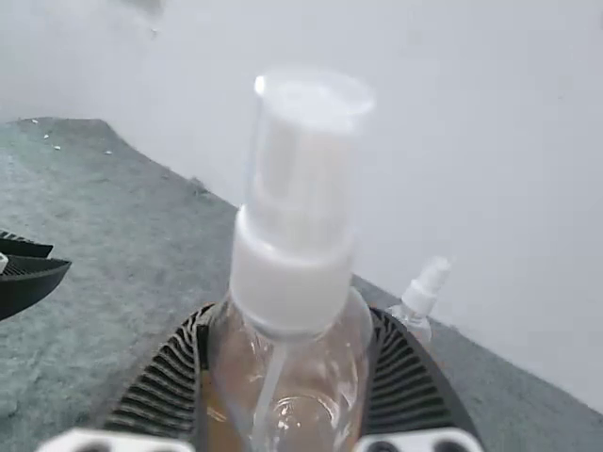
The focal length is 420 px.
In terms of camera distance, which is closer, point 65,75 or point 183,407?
point 183,407

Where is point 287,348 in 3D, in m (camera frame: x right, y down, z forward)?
(-0.006, 0.030, 0.106)

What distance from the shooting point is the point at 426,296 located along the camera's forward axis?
301mm

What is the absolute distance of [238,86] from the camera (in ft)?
1.836

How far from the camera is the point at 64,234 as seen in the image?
1.455 feet

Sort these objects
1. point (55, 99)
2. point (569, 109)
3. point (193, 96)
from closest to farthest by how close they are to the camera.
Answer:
point (569, 109) → point (193, 96) → point (55, 99)

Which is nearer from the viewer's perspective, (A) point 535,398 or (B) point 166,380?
(B) point 166,380

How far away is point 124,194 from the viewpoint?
555 millimetres

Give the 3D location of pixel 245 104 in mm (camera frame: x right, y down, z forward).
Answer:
(-86, -161, 563)

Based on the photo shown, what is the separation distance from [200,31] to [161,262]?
0.318 m

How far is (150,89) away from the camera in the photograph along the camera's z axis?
634 millimetres

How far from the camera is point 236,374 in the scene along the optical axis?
108mm

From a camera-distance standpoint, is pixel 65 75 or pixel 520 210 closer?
pixel 520 210

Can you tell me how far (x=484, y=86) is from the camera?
1.384ft

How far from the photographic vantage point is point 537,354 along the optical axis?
469 mm

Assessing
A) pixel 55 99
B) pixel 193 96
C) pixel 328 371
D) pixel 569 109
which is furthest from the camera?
pixel 55 99

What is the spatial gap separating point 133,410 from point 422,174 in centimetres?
43.4

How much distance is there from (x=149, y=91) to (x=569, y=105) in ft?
1.787

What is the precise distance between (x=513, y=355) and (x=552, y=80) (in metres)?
0.294

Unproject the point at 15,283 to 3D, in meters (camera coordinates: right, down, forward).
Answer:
(-0.134, 0.026, 0.193)

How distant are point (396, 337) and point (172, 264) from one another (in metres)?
0.385

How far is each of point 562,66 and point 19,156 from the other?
0.639 meters

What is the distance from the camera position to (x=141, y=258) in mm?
447
